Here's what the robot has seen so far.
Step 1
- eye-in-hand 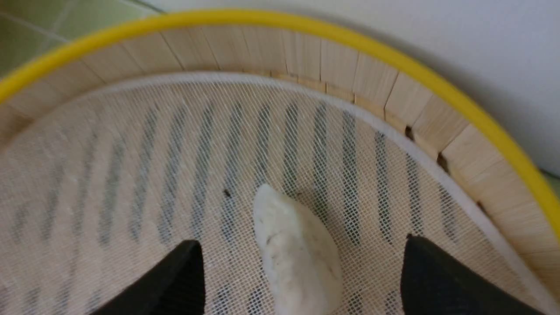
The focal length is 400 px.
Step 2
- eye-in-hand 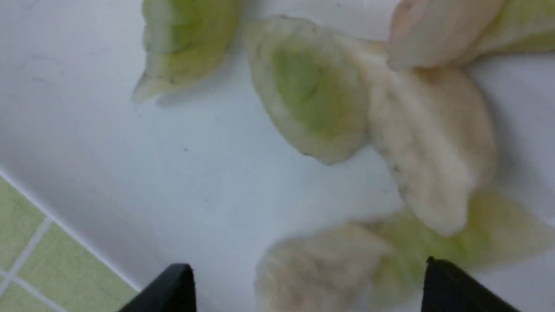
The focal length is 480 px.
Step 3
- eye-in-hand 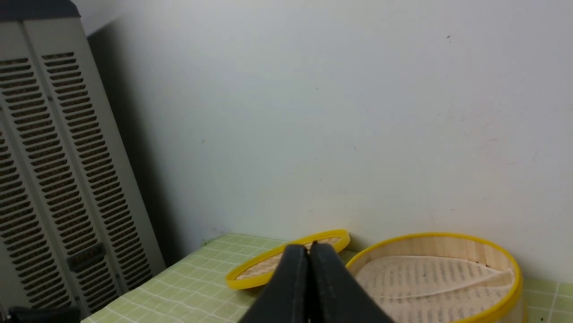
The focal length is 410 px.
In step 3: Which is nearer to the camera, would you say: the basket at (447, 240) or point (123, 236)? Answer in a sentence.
Between the basket at (447, 240) and point (123, 236), the one that comes first in depth is the basket at (447, 240).
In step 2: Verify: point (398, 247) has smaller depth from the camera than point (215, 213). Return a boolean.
True
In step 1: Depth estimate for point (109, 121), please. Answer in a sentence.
From where the picture was taken, point (109, 121) is about 0.186 m away.
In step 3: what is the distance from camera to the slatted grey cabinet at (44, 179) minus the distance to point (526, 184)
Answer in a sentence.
The distance from the camera to the slatted grey cabinet at (44, 179) exceeds that to point (526, 184) by 0.381 m.
